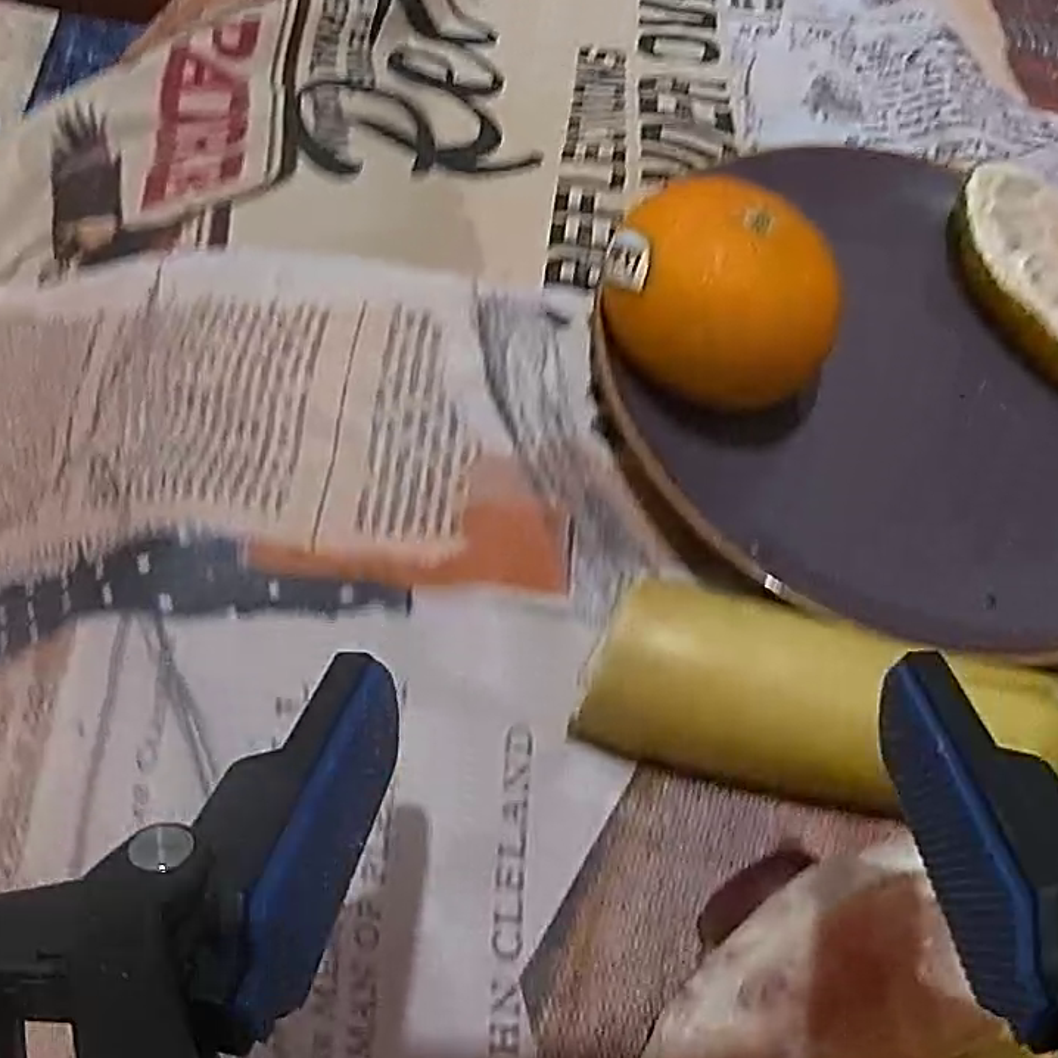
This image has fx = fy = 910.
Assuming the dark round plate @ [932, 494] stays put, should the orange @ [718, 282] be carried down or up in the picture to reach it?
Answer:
Down.
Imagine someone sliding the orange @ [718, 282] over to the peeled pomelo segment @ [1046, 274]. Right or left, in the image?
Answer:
Right.
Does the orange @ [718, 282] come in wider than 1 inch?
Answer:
Yep.
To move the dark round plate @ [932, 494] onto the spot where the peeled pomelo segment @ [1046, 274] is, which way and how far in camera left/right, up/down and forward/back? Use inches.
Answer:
2.0 inches to the right, 2.6 inches up, 1.2 inches forward.
